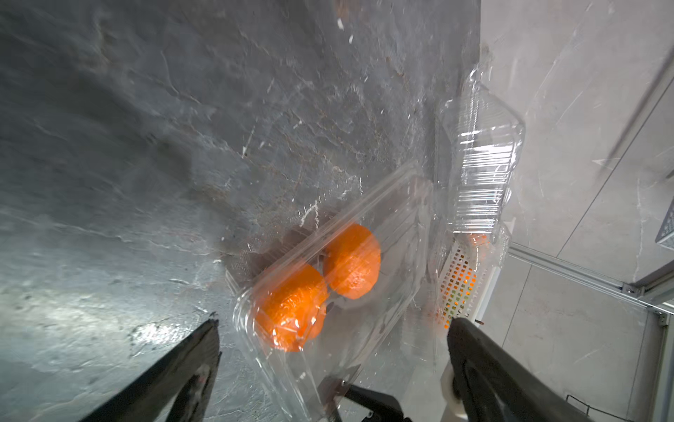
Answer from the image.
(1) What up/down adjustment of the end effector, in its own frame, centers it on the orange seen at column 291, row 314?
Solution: down 0.050 meters
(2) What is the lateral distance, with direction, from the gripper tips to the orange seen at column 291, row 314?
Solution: left 0.031 meters
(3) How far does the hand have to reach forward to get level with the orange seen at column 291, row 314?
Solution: around 0.051 meters
